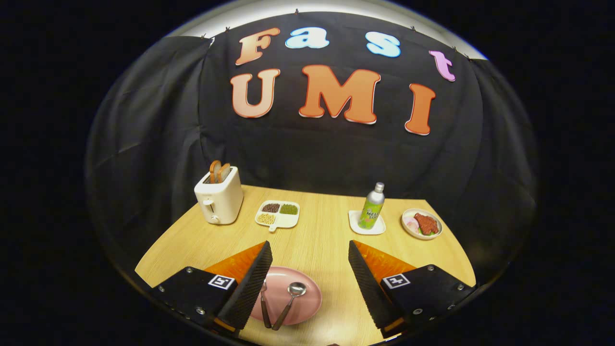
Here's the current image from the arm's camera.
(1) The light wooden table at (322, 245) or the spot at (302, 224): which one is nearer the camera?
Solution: The light wooden table at (322, 245)
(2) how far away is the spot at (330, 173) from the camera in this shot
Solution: ~78.9 cm
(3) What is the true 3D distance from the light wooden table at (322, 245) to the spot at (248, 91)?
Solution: ~83.2 cm
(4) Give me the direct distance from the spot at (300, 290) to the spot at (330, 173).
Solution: ~62.5 cm
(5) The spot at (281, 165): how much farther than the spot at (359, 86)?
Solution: ~26.7 cm
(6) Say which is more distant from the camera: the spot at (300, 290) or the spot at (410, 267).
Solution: The spot at (300, 290)
